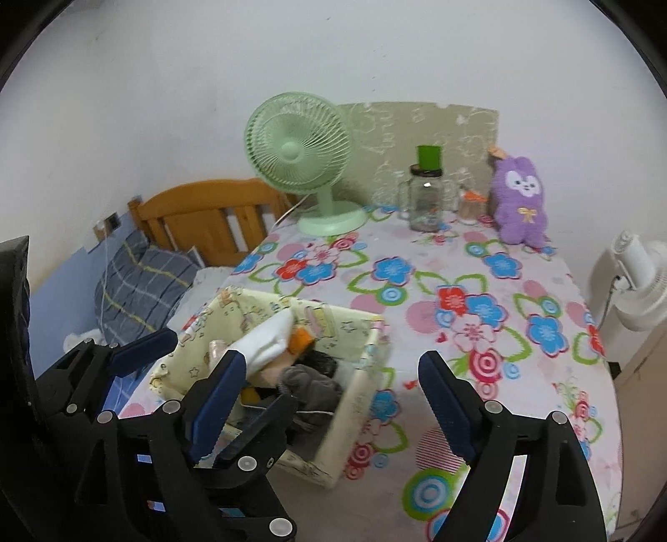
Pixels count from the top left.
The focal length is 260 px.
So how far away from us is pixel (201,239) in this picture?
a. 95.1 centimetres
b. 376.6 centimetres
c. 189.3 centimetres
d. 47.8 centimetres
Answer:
a.
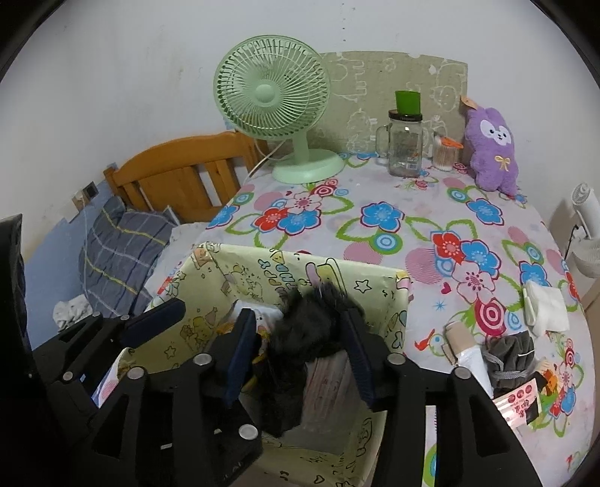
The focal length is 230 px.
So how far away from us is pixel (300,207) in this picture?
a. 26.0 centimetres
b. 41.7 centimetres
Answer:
b.
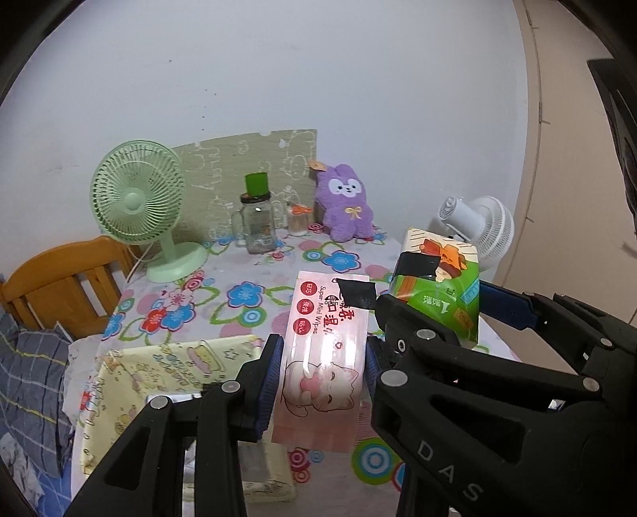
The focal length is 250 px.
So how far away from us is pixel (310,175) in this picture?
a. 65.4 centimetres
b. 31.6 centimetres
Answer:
a.
